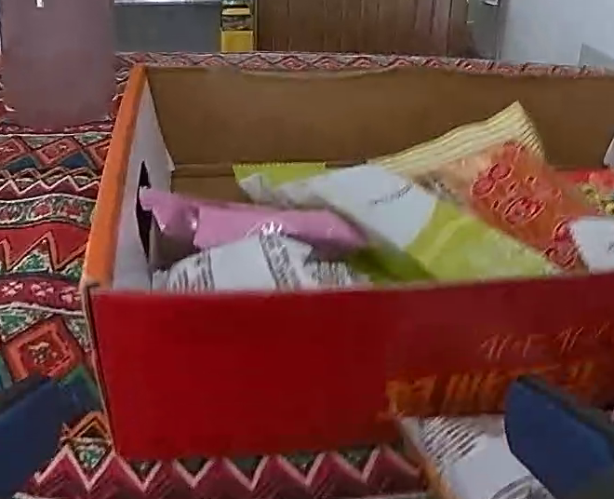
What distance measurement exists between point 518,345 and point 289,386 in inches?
2.86

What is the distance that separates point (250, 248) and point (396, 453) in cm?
8.6

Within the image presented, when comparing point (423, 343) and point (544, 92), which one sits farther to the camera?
point (544, 92)

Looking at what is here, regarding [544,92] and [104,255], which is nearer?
[104,255]

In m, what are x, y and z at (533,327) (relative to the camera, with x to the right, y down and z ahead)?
(0.070, 0.024, 0.207)

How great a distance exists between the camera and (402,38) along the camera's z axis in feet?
3.885

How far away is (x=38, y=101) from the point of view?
0.459 metres

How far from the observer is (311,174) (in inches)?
14.63

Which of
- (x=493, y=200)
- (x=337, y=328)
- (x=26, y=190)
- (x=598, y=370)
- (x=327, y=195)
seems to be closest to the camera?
(x=337, y=328)

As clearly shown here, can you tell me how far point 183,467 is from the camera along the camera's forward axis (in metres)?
0.219

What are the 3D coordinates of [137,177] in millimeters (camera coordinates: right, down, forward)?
(-73, -31, 293)

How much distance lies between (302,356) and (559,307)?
8.0cm

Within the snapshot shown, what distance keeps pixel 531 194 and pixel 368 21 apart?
924 millimetres

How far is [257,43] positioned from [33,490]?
1.065m

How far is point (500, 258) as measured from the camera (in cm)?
25.8

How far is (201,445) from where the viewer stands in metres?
0.217

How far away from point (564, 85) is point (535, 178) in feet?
0.392

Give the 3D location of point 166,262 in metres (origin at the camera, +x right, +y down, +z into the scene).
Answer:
(-0.059, 0.006, 0.290)

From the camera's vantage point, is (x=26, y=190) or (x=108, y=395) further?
(x=26, y=190)

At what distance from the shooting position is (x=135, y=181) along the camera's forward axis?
0.281 metres

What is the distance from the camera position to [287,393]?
0.208 meters

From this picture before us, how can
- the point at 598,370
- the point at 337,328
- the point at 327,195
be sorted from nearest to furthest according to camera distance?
the point at 337,328, the point at 598,370, the point at 327,195

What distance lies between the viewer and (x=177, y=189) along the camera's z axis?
0.389 metres
